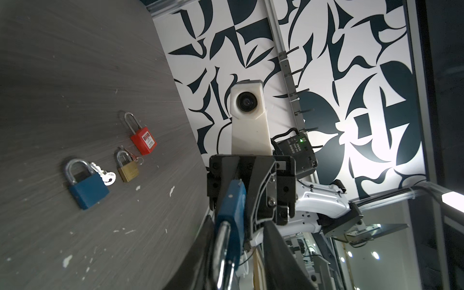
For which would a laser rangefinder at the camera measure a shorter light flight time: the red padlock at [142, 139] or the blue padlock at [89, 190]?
the blue padlock
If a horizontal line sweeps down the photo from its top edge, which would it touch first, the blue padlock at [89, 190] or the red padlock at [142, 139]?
the red padlock
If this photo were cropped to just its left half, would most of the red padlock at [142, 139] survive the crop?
yes
